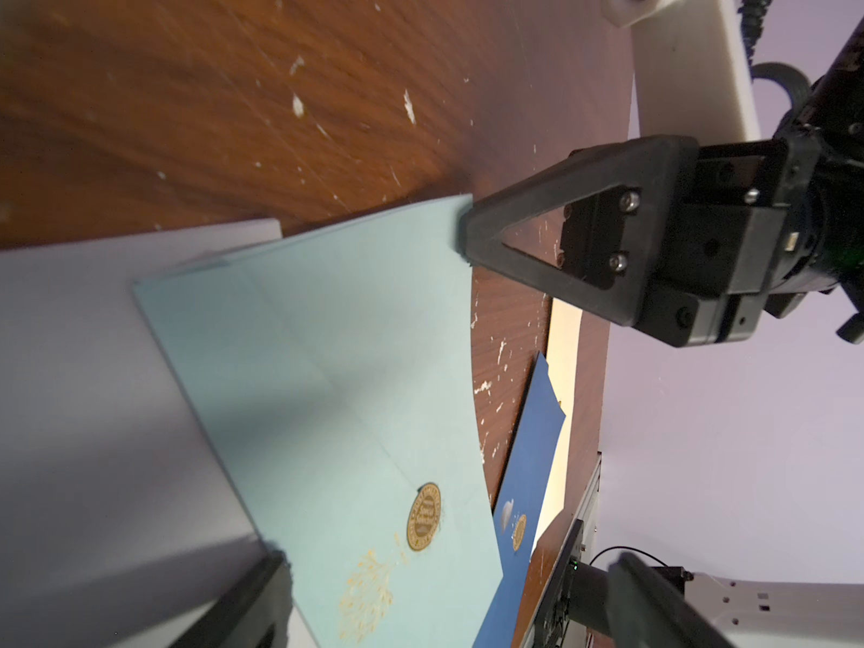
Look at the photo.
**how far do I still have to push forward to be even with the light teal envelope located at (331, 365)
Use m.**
0.030 meters more.

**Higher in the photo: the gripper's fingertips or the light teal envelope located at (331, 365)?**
The light teal envelope located at (331, 365) is higher in the photo.

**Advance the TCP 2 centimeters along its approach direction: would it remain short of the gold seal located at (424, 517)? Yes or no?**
Yes

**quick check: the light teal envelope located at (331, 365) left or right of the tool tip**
I'd say left.

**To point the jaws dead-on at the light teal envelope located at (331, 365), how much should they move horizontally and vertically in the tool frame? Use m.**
Move the gripper 0.033 meters left and 0.037 meters up.

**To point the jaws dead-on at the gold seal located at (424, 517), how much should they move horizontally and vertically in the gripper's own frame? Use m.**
Aligning the claw with the gold seal located at (424, 517) in the tool frame takes 0.009 meters left and 0.042 meters down.

